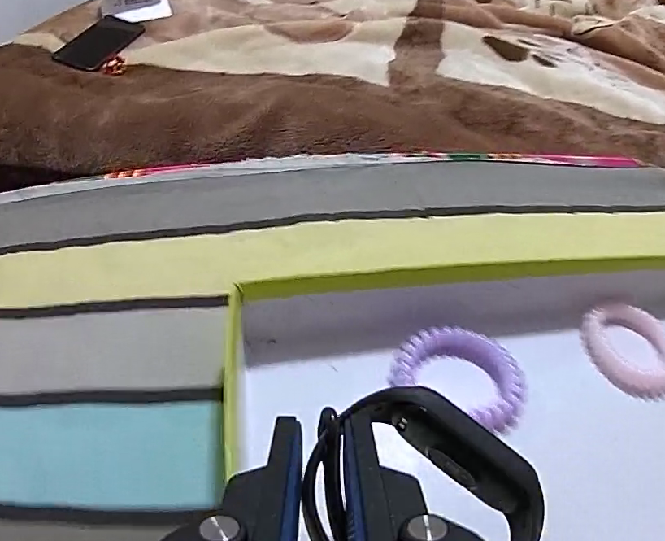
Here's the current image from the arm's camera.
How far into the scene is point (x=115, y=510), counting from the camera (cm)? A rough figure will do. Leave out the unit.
15
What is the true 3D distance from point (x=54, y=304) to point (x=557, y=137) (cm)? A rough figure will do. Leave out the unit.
54
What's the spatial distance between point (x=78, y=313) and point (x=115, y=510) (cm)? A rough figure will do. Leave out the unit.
10
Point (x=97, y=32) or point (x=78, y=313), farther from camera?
point (x=97, y=32)
